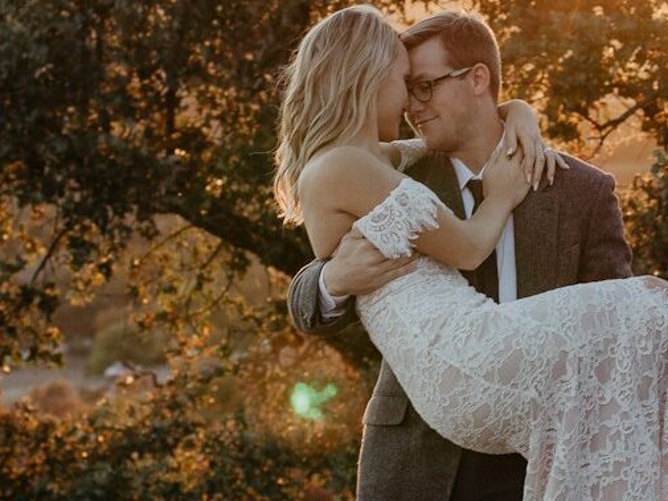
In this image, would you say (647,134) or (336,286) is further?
(647,134)

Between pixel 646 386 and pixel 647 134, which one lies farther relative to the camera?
pixel 647 134

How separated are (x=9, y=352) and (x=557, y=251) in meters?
8.62

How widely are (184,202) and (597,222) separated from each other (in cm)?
772

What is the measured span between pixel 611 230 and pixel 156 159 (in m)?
7.13

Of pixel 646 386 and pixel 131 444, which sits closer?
pixel 646 386

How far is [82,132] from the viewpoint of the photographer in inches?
436

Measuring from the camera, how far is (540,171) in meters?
4.14

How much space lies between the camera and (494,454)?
404 centimetres

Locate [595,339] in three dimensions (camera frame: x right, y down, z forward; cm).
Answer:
(59, 20, 393)

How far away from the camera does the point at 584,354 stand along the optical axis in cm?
393

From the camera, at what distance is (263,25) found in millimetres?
10947

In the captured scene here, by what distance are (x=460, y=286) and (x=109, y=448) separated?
1004 cm

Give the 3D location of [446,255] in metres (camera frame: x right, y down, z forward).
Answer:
(0.26, 0.01, 4.01)

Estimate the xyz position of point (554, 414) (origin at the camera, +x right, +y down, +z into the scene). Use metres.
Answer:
(0.50, 0.37, 3.94)

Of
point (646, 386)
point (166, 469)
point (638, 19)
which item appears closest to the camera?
point (646, 386)

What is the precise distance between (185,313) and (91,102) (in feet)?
9.97

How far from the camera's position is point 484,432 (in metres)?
3.94

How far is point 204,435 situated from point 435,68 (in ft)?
29.5

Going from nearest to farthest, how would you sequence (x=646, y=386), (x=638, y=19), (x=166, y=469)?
(x=646, y=386), (x=638, y=19), (x=166, y=469)

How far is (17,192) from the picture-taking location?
11379mm

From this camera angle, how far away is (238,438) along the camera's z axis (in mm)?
12431

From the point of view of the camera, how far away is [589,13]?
32.5 feet
